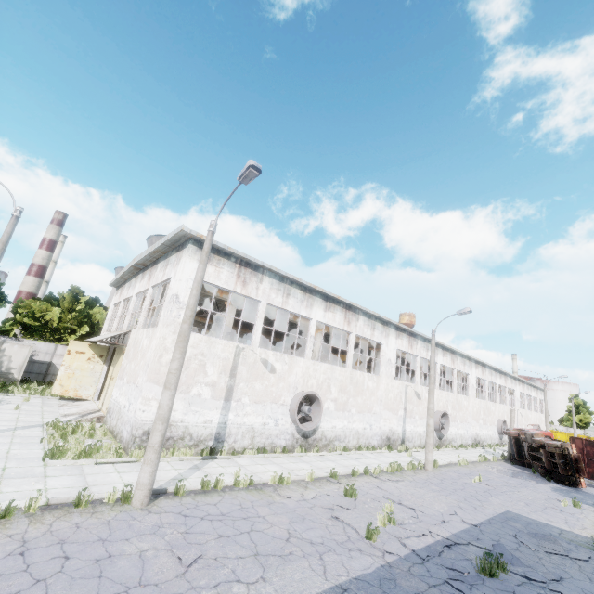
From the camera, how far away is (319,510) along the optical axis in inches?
391

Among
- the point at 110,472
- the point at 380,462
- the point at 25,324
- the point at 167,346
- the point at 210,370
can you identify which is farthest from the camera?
the point at 25,324

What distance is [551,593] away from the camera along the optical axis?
729cm

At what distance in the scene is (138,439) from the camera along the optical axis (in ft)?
40.2

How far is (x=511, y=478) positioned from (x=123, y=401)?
2488 cm

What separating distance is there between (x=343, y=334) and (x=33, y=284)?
8848 centimetres

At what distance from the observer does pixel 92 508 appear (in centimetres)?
773

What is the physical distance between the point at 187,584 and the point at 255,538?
230 centimetres

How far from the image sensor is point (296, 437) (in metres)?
17.5

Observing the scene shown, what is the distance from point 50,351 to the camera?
28.3 metres

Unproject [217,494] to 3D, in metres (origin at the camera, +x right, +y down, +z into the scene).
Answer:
(-2.63, 6.54, 9.85)

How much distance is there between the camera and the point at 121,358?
1811 cm

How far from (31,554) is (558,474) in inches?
1153

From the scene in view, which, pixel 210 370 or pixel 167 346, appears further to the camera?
pixel 210 370

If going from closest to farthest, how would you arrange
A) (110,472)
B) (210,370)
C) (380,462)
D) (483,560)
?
(483,560) → (110,472) → (210,370) → (380,462)

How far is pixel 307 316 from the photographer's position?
1917 centimetres

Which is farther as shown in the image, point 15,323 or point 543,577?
point 15,323

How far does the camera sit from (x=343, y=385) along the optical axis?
20703 millimetres

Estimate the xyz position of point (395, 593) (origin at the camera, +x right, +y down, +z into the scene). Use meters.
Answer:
(2.11, 6.32, 6.33)

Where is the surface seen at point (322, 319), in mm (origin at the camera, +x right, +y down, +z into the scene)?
(1720, 1532, 20016)

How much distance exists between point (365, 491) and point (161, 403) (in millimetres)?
9323

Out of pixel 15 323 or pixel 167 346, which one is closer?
pixel 167 346

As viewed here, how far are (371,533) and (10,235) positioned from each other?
659 inches
